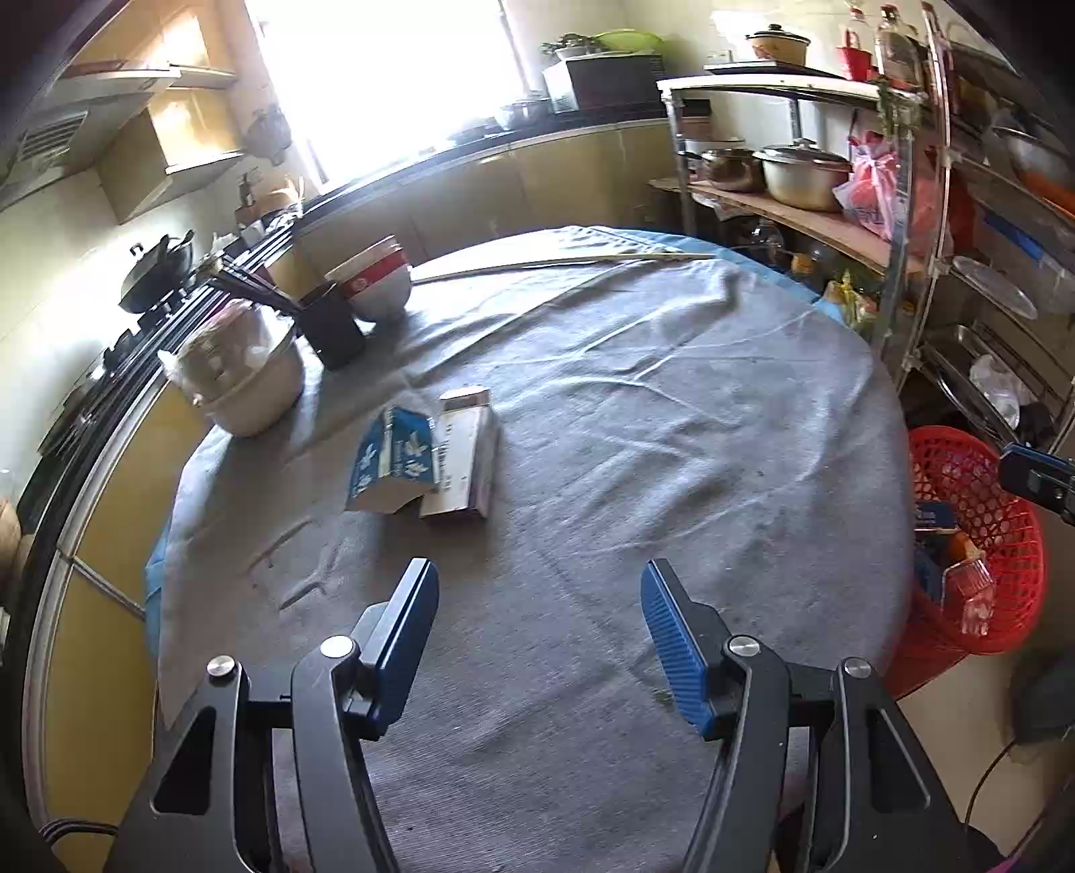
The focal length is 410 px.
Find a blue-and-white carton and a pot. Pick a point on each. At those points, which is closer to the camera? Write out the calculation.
Blue-and-white carton: at (394, 471), depth ~ 27.6 cm
Pot: at (804, 174), depth ~ 53.9 cm
Comparison: 27.6 < 53.9
Closer to the camera: blue-and-white carton
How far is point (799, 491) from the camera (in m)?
0.231
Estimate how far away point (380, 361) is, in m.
0.478
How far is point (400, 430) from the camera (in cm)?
29.7
